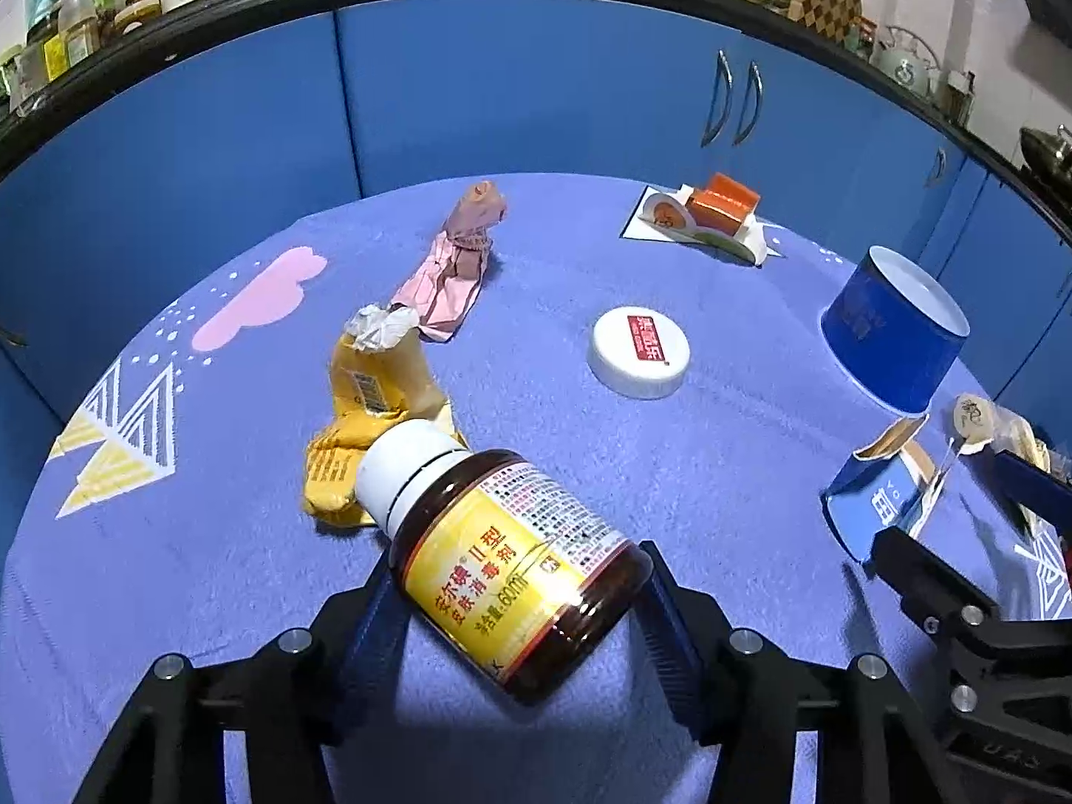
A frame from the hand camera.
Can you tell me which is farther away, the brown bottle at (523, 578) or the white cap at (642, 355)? The white cap
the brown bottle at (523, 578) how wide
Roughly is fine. 38 millimeters
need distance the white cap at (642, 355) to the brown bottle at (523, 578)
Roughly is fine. 108 millimeters
